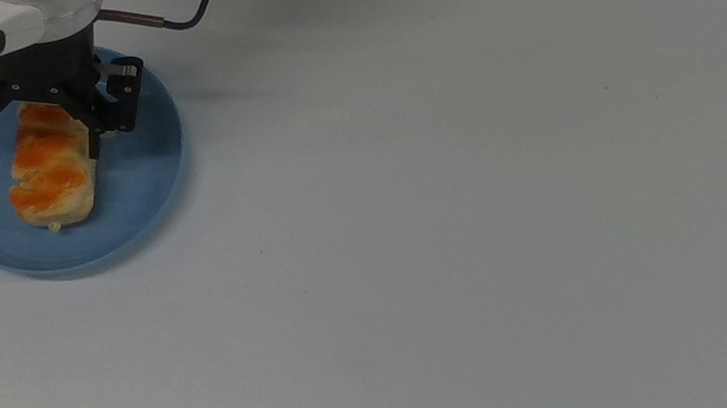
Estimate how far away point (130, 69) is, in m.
0.775
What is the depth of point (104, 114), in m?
0.808
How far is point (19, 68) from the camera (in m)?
0.707
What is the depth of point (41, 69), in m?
0.709
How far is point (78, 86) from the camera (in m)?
0.765
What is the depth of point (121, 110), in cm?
79.1
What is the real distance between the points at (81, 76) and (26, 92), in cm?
4.6
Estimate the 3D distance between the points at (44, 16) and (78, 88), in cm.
11.8
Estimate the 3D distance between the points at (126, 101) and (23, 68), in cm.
9.0
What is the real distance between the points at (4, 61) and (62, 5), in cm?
7.6
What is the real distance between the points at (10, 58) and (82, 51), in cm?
4.7
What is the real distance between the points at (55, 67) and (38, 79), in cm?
1.5
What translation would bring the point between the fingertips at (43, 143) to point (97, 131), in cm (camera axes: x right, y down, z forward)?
5.1, -1.0, -3.1
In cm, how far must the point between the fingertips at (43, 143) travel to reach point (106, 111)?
6.9
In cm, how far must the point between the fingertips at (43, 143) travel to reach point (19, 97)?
7.7
